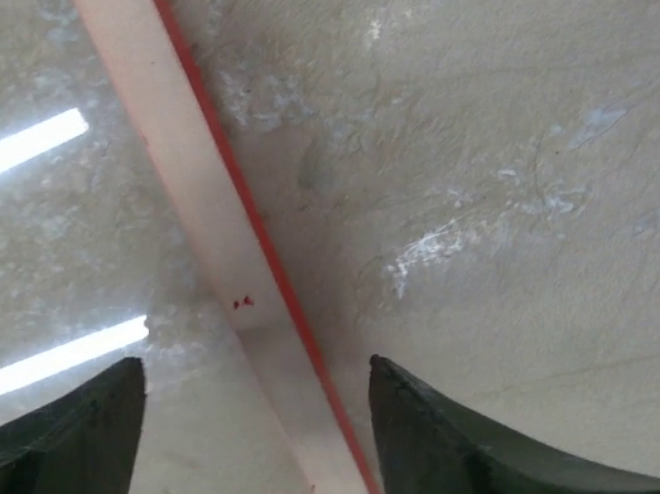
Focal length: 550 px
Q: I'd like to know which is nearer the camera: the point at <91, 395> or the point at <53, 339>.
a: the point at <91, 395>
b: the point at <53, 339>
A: a
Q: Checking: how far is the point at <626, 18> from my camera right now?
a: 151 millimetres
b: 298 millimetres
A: a
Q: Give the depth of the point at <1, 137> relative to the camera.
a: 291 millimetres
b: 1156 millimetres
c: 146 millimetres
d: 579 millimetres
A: c
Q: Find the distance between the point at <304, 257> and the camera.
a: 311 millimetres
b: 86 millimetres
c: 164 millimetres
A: c
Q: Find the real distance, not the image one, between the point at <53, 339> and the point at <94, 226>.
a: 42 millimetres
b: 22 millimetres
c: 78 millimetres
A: a
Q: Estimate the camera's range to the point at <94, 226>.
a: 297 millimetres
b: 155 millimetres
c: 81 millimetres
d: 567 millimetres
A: b
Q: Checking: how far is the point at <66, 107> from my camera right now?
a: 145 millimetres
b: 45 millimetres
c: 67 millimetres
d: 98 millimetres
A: a
